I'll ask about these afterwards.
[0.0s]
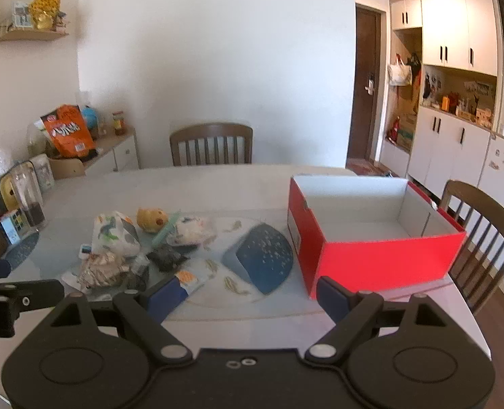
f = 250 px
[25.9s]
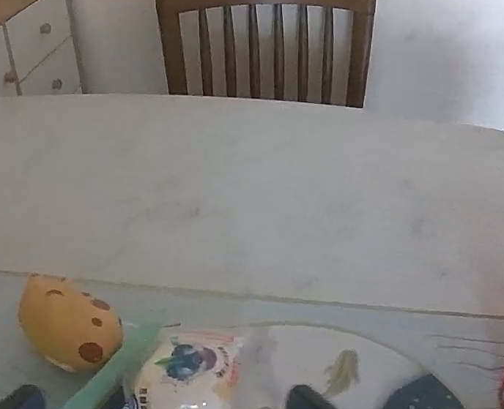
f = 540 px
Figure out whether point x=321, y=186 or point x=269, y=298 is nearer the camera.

It looks like point x=269, y=298 is nearer.

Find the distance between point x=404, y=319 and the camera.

Around 14.3 inches.

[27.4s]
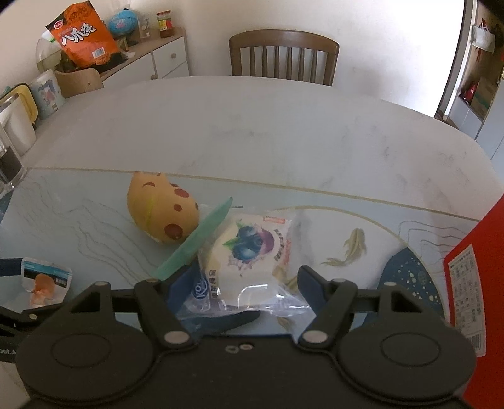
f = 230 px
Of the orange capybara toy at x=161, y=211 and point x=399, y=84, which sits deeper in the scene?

Point x=399, y=84 sits farther back.

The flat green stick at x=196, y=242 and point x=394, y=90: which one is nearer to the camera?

The flat green stick at x=196, y=242 is in front.

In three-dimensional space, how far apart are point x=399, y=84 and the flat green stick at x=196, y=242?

47.1 inches or so.

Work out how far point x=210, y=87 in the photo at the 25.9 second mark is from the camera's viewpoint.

Close to 47.2 inches.

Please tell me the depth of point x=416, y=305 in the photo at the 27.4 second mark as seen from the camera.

Around 2.5 inches.

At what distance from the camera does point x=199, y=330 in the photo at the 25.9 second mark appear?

That's 13.0 inches.

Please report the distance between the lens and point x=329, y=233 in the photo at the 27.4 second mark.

Approximately 7.9 inches.

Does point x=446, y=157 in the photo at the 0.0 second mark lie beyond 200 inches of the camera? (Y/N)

N

